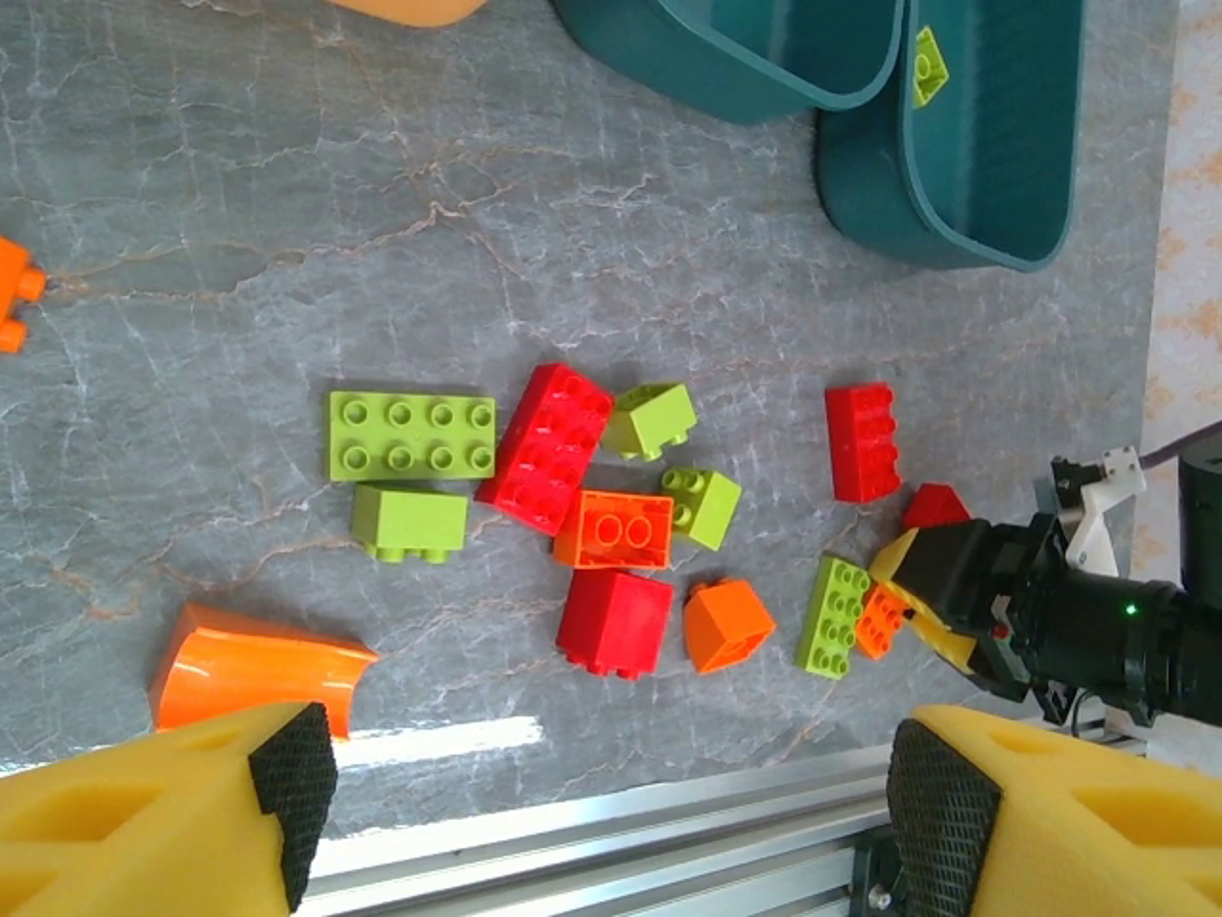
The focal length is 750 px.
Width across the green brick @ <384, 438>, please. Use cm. 3.1
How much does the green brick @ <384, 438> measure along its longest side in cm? 6.2
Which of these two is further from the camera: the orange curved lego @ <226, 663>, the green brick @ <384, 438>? green brick
